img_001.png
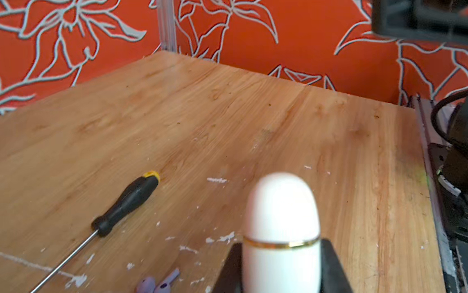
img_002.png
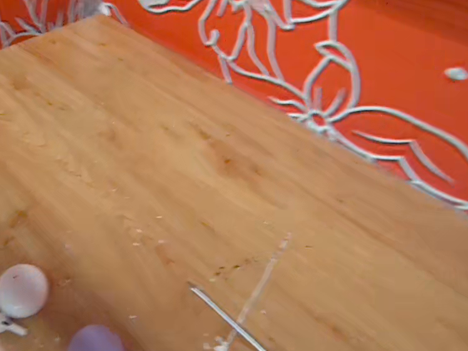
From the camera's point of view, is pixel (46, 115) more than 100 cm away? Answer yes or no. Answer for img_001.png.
no
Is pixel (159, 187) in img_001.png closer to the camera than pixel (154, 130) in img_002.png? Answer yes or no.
yes
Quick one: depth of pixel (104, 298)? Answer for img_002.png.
approx. 40.1 cm
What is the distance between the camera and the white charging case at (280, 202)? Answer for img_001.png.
approx. 7.8 cm
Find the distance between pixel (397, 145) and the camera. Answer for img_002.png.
approx. 67.7 cm
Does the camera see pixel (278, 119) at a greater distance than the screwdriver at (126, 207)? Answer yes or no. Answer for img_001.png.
yes
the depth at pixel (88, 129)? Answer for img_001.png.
approx. 51.8 cm
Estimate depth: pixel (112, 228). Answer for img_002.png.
approx. 46.1 cm
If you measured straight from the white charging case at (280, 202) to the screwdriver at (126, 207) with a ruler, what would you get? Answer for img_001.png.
approx. 32.0 cm
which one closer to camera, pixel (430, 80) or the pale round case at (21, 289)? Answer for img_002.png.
the pale round case at (21, 289)
